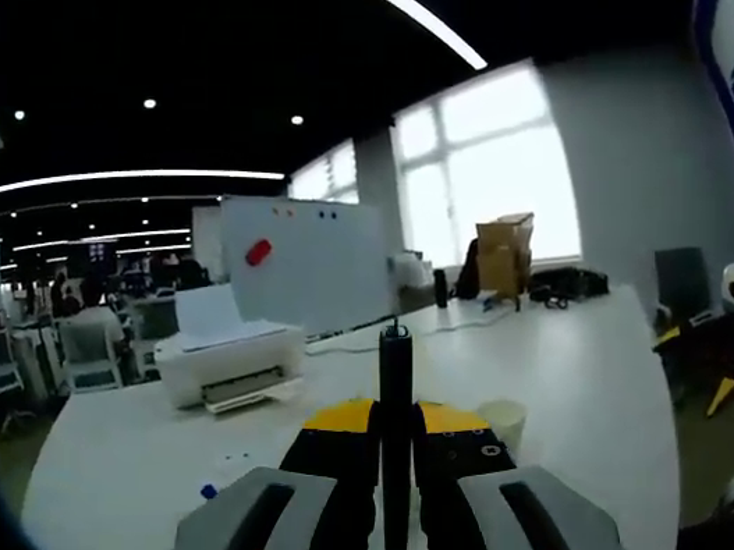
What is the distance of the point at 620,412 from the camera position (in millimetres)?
310

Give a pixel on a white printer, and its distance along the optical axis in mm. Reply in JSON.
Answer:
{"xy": [227, 362], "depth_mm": 668}

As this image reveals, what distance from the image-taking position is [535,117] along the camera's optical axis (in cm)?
188.0

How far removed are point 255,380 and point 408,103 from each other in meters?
3.021

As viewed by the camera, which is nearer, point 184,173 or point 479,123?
point 479,123

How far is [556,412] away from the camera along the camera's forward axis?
1.294ft

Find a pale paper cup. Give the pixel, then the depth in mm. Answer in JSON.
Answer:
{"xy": [503, 421], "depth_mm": 321}

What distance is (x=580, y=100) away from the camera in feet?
5.008

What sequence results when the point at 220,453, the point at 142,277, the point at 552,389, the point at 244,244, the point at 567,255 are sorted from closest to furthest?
the point at 220,453
the point at 552,389
the point at 244,244
the point at 567,255
the point at 142,277

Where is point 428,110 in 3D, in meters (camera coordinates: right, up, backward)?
(0.619, 1.720, -2.685)

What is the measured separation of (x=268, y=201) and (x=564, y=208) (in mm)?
2078

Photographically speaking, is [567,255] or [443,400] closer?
[443,400]

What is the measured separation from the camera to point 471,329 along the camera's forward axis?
107.7cm

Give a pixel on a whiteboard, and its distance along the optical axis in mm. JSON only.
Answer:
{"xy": [308, 262], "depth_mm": 1261}

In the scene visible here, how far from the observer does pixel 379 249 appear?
1.568 meters

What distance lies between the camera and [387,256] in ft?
5.288

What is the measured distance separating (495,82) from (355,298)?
2303 mm

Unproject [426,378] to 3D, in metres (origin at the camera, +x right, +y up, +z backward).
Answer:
(0.147, -0.260, -0.697)

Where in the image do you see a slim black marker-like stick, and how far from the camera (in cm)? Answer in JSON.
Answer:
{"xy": [394, 418], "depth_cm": 9.9}

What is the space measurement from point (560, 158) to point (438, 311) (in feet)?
5.240

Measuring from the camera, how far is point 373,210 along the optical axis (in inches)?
61.53
